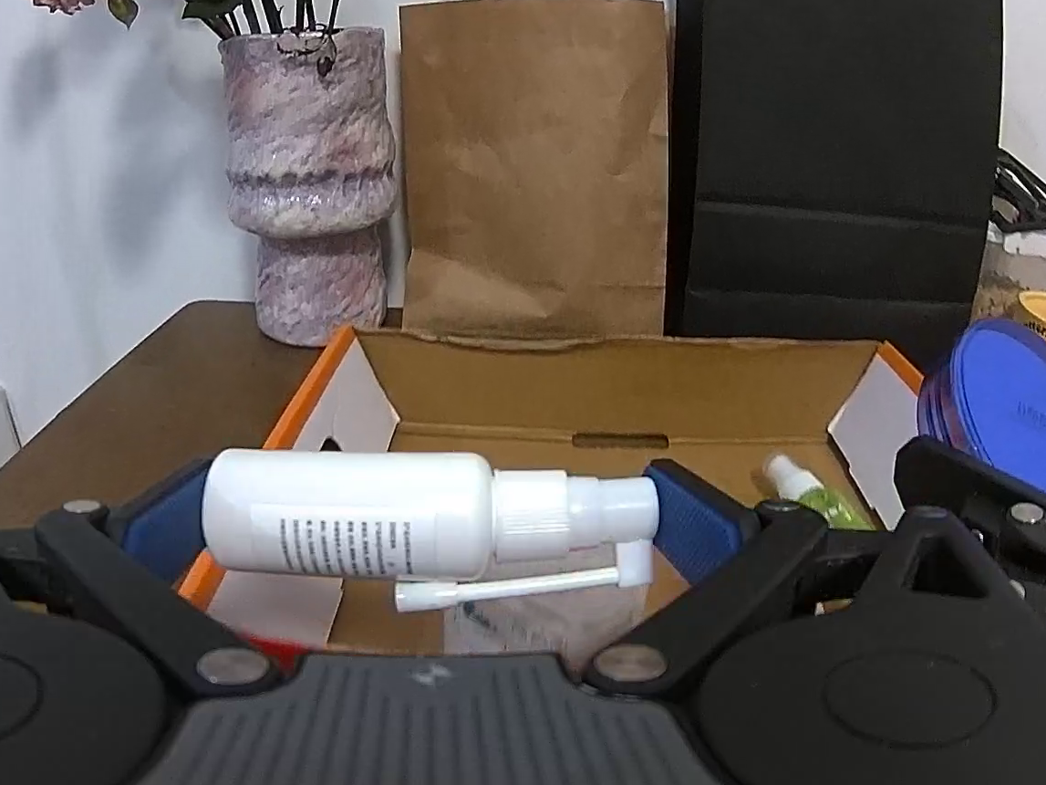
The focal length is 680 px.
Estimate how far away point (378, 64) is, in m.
0.48
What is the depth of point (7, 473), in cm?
36.4
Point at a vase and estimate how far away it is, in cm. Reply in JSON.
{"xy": [310, 133], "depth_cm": 46.3}
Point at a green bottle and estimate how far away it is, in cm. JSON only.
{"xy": [802, 479], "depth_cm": 31.2}
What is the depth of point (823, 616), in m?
0.06
